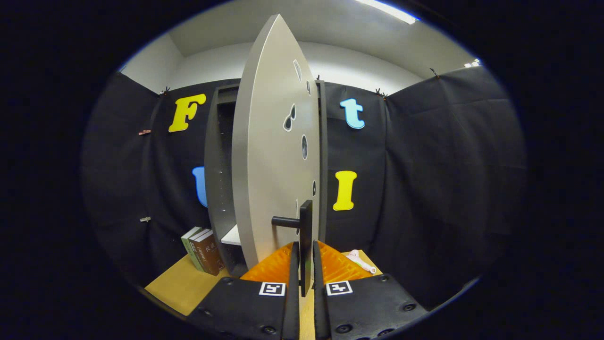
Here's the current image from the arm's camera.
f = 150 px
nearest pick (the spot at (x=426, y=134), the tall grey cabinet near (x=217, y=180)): the tall grey cabinet near (x=217, y=180)
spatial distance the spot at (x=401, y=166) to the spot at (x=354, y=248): 837 mm
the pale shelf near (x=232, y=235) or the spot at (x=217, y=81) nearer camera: the pale shelf near (x=232, y=235)
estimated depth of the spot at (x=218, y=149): 500 mm
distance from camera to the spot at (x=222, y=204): 521 mm
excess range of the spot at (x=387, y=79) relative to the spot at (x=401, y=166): 159 mm
